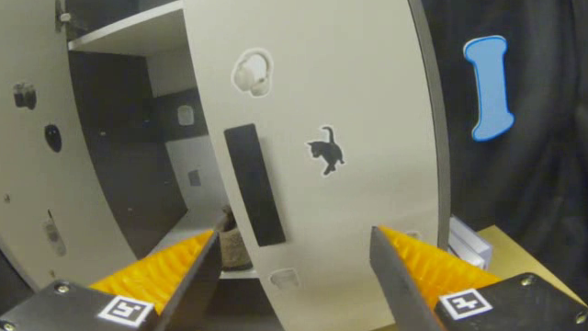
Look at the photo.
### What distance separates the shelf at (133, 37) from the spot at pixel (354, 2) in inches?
14.8 inches

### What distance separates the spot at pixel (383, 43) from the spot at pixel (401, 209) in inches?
9.5 inches

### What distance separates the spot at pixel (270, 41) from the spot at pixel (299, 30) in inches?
1.5 inches

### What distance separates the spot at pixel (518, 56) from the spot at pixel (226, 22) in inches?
29.7 inches

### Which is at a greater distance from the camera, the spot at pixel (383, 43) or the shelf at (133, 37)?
the shelf at (133, 37)

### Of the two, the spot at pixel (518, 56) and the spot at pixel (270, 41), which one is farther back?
the spot at pixel (518, 56)

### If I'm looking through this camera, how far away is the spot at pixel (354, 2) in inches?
11.3 inches

